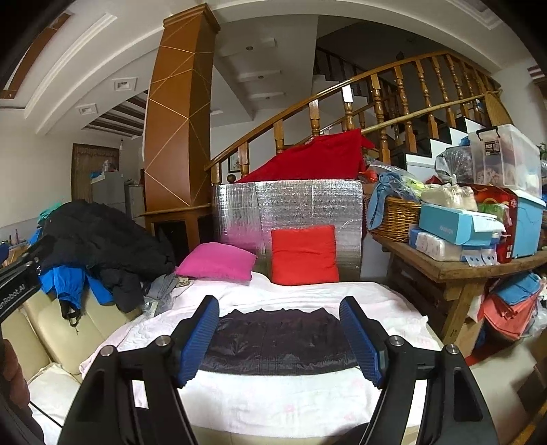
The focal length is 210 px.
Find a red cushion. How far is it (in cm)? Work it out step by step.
Pixel: (302, 255)
Edge pixels: (271, 258), (336, 253)
Apparent size = √((336 − 271)² + (258 − 253)²) = 65 px
True size ≈ 38.9 cm
Depth = focal length × true size / apparent size = 210 × 38.9 / 65 = 125.7 cm
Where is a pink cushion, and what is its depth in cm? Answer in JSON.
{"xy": [215, 262], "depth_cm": 99.0}
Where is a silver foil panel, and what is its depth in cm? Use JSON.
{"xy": [307, 205], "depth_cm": 130.1}
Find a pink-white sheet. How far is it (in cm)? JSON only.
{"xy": [273, 401], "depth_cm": 41.3}
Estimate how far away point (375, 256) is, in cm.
133.2
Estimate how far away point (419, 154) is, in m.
1.180
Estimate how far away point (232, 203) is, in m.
1.335
